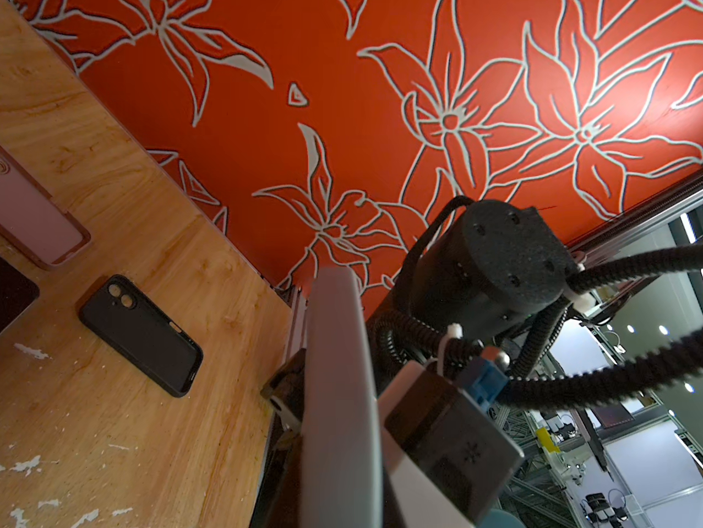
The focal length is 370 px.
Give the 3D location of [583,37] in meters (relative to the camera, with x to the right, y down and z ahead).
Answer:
(0.384, -0.353, 0.623)

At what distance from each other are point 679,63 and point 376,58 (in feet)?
1.680

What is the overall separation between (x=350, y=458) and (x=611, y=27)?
2.630 ft

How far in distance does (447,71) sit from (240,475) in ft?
2.158

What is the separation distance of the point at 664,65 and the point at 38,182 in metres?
0.952

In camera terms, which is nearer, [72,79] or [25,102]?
[25,102]

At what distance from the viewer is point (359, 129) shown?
684 mm

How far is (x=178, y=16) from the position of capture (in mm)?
585

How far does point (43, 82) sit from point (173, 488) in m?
0.534

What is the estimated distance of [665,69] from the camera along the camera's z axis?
25.66 inches

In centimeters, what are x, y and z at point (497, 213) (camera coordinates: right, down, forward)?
(7.6, -2.6, 20.0)

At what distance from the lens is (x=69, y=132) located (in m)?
0.486

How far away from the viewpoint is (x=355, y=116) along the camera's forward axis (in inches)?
26.46

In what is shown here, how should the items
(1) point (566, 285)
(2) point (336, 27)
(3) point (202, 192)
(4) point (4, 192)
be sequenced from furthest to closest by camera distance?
(3) point (202, 192) > (2) point (336, 27) > (4) point (4, 192) > (1) point (566, 285)

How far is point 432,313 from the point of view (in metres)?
0.207

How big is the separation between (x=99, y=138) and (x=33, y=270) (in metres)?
0.259

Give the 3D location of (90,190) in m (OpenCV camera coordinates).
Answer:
(-0.351, -0.092, 0.468)

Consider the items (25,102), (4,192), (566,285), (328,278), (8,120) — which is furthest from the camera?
(25,102)

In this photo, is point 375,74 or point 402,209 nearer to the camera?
point 375,74

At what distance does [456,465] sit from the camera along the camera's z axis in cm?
11.0

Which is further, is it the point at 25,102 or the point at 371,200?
the point at 371,200

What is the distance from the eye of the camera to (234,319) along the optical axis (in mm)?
600

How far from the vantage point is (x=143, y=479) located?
0.361 meters
